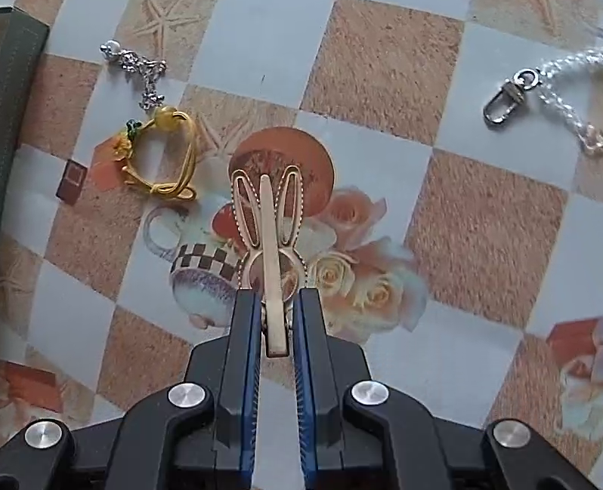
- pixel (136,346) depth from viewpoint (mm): 243
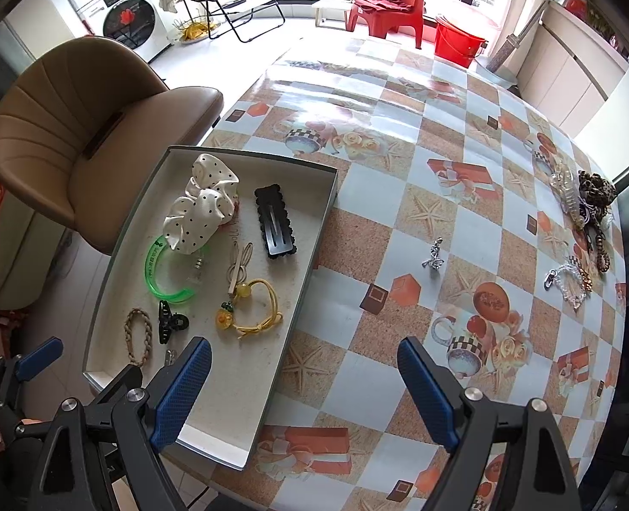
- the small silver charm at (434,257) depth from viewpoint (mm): 249
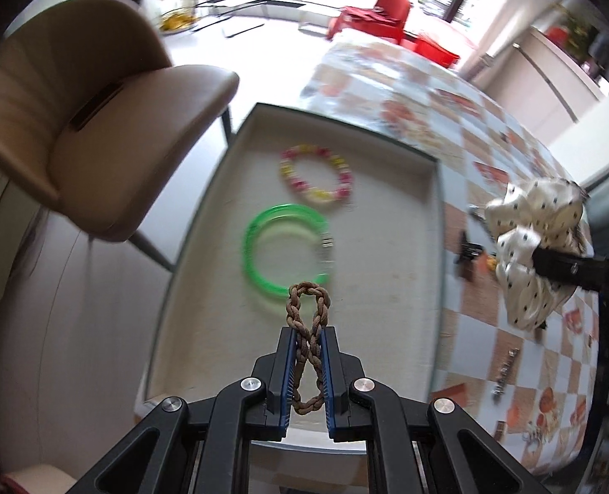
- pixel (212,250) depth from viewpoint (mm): 209
